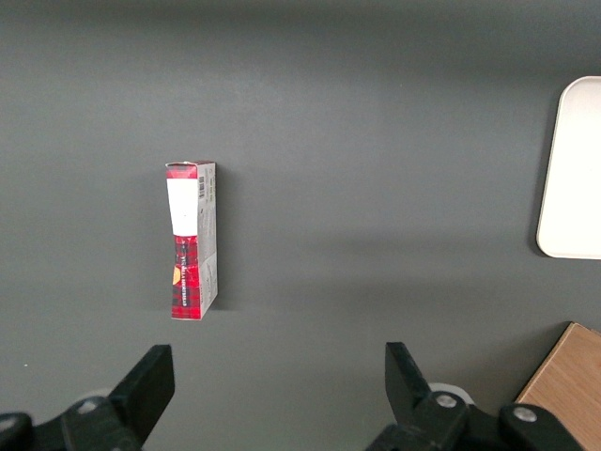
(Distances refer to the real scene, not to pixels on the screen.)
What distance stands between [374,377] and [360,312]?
121 mm

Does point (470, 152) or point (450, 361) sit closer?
point (470, 152)

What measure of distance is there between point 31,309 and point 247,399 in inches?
14.73

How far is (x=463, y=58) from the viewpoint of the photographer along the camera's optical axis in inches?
19.74

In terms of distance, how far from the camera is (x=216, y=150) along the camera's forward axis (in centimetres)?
52.6

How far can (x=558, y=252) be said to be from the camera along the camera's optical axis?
0.557 metres

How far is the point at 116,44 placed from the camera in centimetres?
49.7

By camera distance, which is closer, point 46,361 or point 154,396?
point 154,396

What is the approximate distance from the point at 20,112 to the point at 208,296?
0.374 meters

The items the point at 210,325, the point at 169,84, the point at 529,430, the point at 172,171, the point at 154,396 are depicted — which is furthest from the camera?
the point at 210,325

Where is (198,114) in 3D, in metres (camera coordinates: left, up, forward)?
(0.148, 0.165, 0.514)

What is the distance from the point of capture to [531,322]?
0.582 meters

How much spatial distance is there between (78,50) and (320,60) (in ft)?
1.094

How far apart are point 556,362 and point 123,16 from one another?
2.672ft

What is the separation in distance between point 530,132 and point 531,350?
348 mm

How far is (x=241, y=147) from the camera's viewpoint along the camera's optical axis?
52.5 cm

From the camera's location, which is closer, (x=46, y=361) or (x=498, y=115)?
(x=498, y=115)

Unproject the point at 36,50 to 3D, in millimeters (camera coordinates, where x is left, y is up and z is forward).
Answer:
(365, 247, 497)

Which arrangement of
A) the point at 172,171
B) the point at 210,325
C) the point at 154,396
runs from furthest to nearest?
the point at 210,325, the point at 172,171, the point at 154,396

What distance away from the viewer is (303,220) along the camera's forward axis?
0.549 m

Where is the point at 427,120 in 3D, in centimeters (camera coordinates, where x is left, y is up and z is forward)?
(-17.8, 15.6, 51.8)

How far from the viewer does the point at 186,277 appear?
0.468 metres

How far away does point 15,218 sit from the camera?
54.3 centimetres
